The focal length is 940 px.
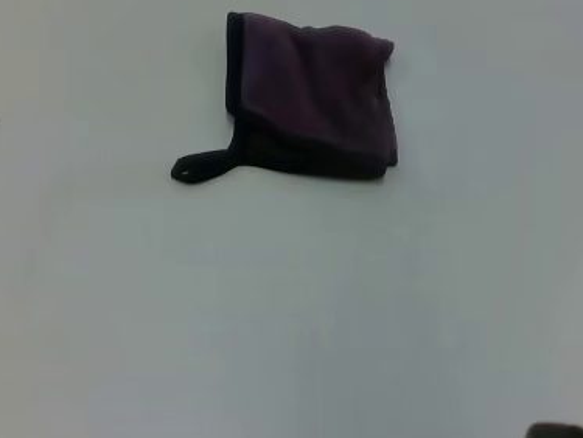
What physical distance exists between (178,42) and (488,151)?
0.705 feet

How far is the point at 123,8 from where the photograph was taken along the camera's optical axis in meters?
0.641

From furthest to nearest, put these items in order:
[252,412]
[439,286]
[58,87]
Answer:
[58,87]
[439,286]
[252,412]

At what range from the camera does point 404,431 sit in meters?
0.494

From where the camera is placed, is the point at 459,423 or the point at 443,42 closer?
the point at 459,423

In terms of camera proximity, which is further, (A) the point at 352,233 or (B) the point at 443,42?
(B) the point at 443,42

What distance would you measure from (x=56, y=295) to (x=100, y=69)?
0.546 ft

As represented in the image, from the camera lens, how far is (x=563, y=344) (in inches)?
20.81

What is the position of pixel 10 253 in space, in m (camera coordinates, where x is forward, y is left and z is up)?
(0.533, 0.159, -0.020)

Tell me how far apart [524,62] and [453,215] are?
0.138 meters

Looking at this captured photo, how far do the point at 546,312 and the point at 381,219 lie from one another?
0.108 meters

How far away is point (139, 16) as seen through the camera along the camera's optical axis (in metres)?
0.639

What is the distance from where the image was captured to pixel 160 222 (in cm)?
55.2

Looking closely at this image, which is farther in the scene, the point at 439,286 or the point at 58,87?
the point at 58,87

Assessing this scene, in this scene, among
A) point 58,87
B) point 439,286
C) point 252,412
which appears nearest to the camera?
point 252,412

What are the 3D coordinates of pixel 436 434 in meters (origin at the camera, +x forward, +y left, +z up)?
(0.494, -0.075, -0.112)

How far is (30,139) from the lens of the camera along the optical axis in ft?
1.894

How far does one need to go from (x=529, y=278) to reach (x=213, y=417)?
7.86 inches

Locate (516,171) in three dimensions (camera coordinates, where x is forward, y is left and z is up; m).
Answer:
(0.591, -0.140, 0.029)

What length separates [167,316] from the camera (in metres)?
0.520

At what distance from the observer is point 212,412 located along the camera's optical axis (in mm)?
491

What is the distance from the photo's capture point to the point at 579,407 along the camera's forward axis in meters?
0.508

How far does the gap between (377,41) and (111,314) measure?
0.821ft
